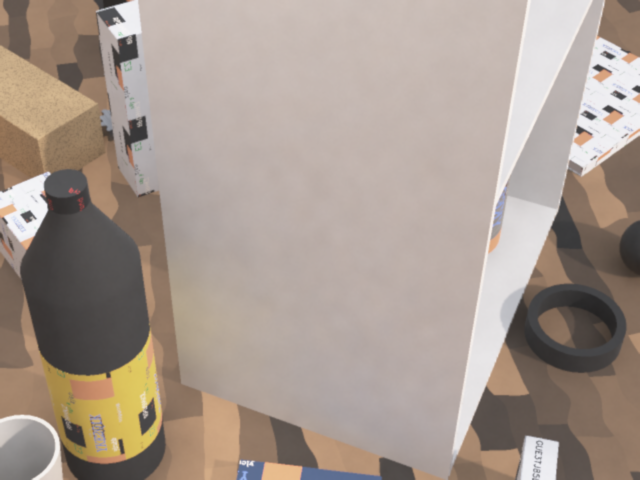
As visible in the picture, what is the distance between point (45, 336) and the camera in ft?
2.72

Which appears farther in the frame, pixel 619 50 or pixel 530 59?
pixel 619 50

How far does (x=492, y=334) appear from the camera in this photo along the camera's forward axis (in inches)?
42.45

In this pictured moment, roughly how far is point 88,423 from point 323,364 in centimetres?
19.7

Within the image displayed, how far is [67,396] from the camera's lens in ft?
2.86

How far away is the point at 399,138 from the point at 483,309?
0.40 meters

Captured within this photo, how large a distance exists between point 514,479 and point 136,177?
515mm

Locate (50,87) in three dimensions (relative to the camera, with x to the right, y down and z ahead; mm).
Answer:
(-301, -171, 1246)

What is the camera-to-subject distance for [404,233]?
2.603 ft

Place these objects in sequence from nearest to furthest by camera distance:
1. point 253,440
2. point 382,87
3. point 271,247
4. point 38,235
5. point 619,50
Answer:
point 382,87
point 38,235
point 271,247
point 253,440
point 619,50

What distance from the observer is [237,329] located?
3.111 feet

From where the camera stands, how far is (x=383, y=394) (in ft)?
3.04

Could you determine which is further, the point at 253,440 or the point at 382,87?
the point at 253,440

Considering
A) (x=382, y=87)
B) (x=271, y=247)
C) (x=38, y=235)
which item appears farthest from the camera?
(x=271, y=247)

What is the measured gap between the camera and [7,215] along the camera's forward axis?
1091 millimetres

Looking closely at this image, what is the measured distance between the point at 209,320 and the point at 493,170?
0.33 metres

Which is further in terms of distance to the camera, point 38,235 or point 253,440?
point 253,440

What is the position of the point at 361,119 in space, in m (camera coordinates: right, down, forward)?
(0.028, -0.080, 0.741)

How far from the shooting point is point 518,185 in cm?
120.8

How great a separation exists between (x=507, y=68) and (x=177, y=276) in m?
0.38

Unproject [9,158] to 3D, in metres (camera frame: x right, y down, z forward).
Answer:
(-0.349, -0.092, 1.252)

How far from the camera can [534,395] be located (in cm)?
103.6

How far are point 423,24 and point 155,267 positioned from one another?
0.55m
